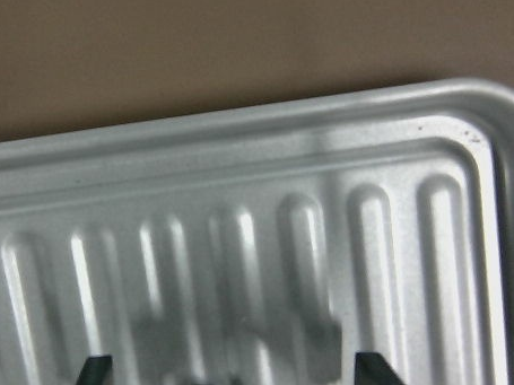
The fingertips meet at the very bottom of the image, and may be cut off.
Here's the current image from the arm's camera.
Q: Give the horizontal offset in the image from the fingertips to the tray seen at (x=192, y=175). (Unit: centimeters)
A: left 1.2 centimeters
